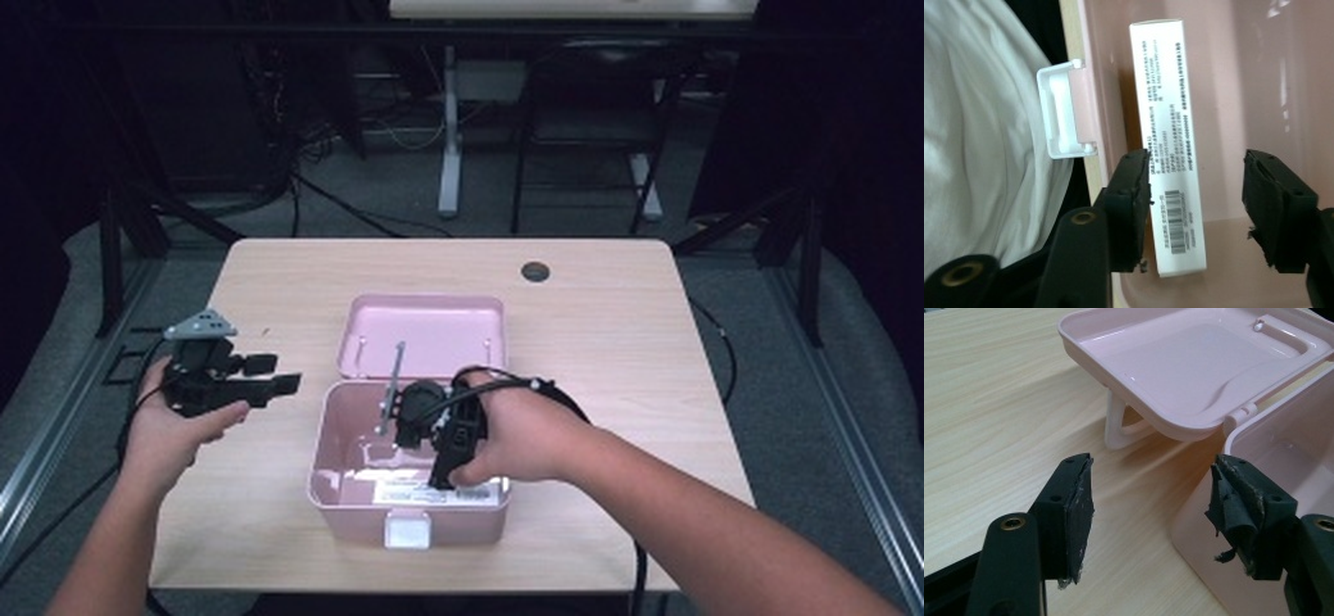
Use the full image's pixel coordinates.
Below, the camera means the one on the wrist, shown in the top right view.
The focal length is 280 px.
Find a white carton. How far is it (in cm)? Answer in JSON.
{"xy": [1167, 129], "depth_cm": 14.8}
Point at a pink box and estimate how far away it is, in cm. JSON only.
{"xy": [1316, 96], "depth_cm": 23.4}
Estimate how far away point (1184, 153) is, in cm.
14.9
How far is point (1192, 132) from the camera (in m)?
0.15
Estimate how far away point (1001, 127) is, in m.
0.26
